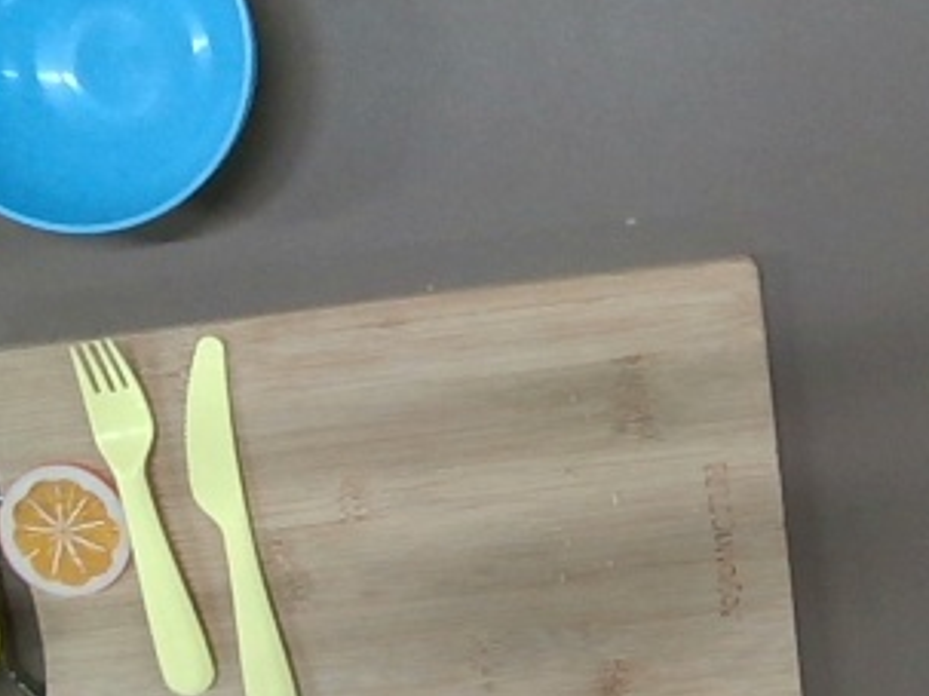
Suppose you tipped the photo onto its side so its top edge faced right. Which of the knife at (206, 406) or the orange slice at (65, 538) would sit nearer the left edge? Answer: the orange slice
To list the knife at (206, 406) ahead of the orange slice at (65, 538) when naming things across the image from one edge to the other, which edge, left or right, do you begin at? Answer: right
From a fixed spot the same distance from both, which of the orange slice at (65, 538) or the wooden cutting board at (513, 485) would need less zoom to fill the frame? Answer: the wooden cutting board
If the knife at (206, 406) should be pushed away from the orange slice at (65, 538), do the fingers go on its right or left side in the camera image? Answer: left
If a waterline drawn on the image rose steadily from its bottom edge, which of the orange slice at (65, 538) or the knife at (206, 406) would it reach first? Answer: the orange slice
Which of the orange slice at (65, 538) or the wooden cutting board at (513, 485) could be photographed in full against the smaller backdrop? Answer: the orange slice
